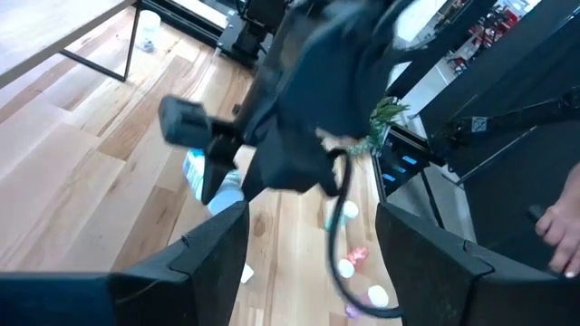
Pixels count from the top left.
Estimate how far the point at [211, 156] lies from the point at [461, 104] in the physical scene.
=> 3.162 meters
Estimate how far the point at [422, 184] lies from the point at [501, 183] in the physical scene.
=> 0.625 meters
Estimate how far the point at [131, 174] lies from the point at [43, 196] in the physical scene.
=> 0.091 meters
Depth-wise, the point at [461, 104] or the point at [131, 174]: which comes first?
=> the point at [131, 174]
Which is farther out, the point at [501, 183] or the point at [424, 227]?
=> the point at [501, 183]
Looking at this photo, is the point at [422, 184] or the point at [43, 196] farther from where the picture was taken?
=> the point at [422, 184]
